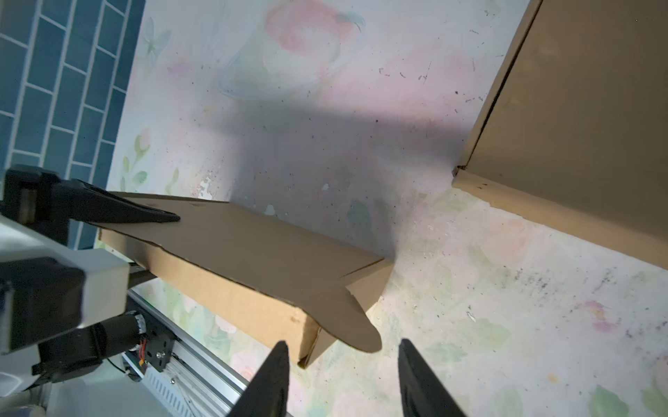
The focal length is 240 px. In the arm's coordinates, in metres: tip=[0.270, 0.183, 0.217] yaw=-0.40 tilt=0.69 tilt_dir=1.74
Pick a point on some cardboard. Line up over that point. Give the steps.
Cardboard: at (564, 158)
Spot straight below the gripper: (353, 336)
Offset right in the image ≈ 0.135 m
Offset up in the image ≈ 0.105 m
Image right, in the arm's axes = (cos(yaw), sin(yaw)) = (cos(-0.40), sin(-0.40)) = (0.921, -0.389)
Image up, in the arm's axes = (-sin(yaw), cos(yaw)) = (0.389, 0.921)
Move = offset right * image right + offset up * image up = 0.135 * (0.921, -0.389) + 0.105 * (0.389, 0.921) = (0.165, 0.044) m
Target = tip + move = (0.270, 0.183) + (0.165, 0.044) = (0.435, 0.227) m
Length of the move = sqrt(0.165^2 + 0.044^2) = 0.171 m
Lined up before the move (within 0.02 m)? 0.171 >= 0.02, so no
